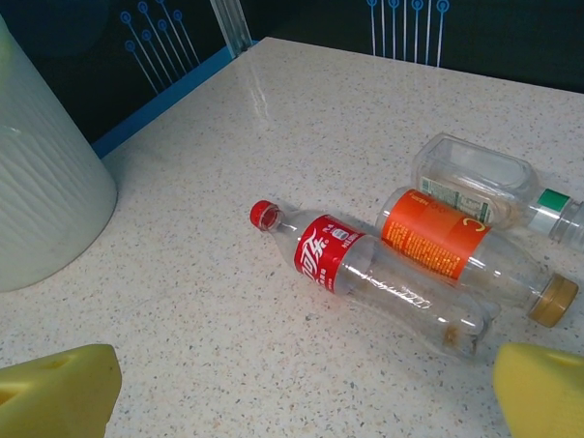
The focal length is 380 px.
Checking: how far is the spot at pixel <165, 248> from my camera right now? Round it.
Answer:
Around 18 in.
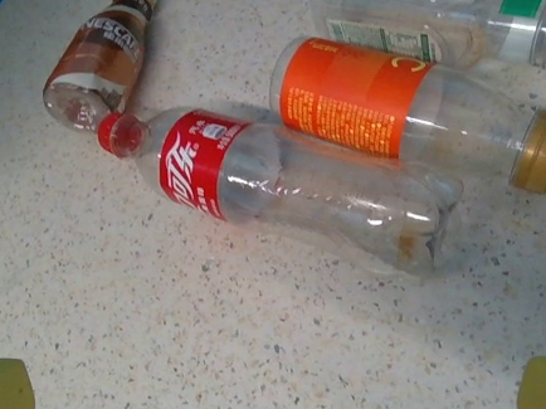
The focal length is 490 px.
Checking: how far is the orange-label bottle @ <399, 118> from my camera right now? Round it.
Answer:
Around 10 in.
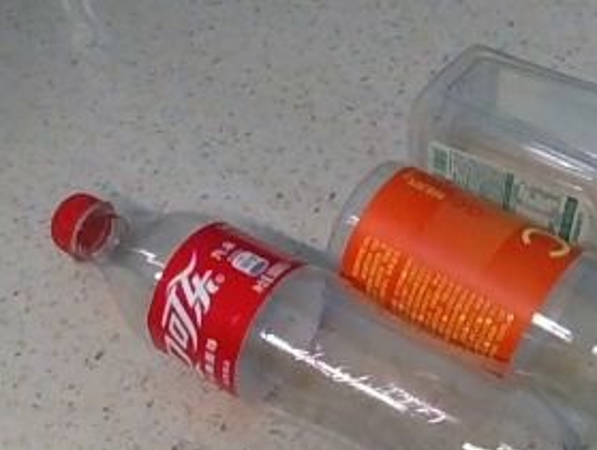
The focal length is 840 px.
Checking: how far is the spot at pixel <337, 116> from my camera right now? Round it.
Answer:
Around 19 in.
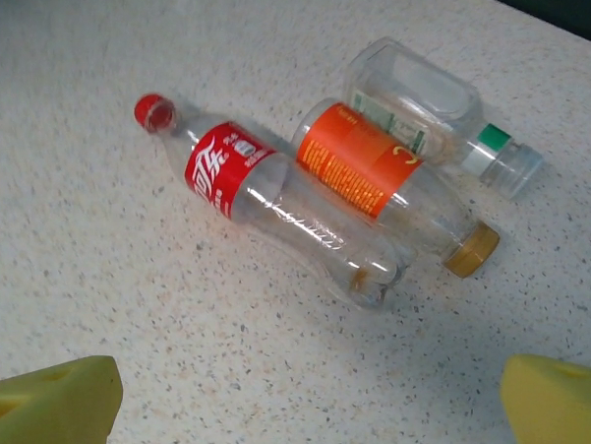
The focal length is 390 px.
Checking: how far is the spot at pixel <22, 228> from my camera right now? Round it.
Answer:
Around 12 in.
